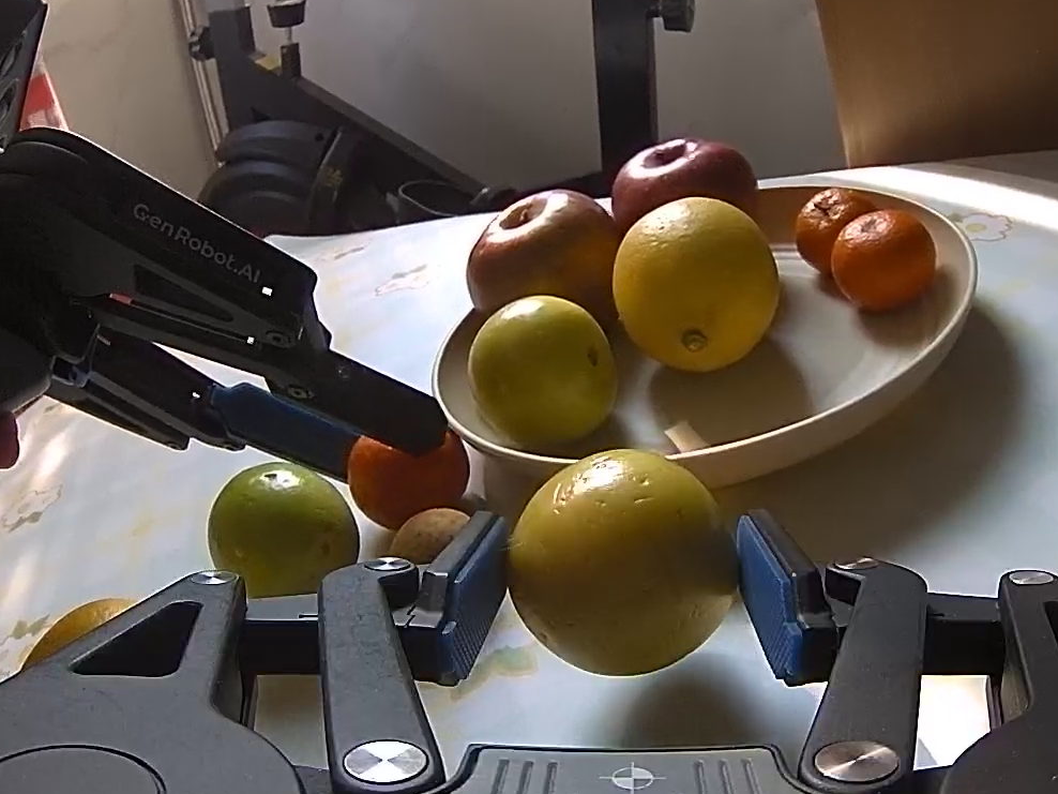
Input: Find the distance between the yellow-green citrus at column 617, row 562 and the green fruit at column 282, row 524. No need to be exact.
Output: approximately 13cm
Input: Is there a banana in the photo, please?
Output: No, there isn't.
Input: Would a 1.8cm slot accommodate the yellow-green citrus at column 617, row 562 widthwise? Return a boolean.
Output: false
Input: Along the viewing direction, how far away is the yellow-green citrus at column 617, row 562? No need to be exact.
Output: approximately 12cm
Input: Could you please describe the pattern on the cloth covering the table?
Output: The pale cloth has a faint floral pattern.
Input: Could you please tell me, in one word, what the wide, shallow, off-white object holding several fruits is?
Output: Plate
